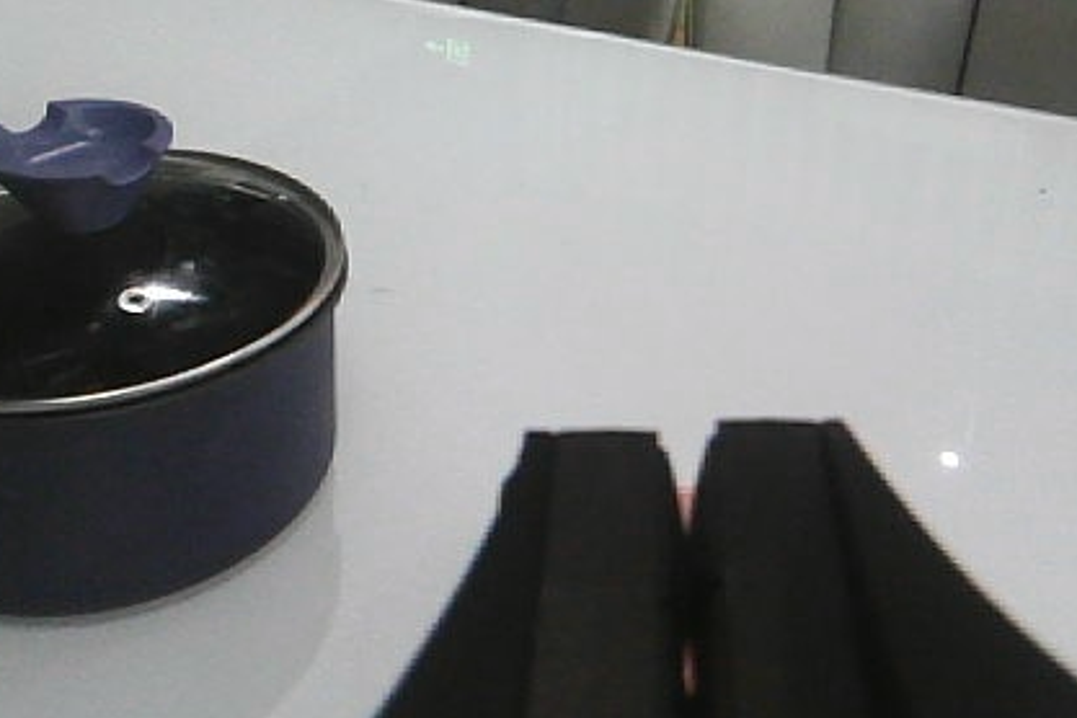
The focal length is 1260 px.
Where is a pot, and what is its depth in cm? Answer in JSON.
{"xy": [86, 404], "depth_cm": 37.7}
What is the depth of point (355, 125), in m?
0.77
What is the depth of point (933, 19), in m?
1.14
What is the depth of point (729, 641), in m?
0.10
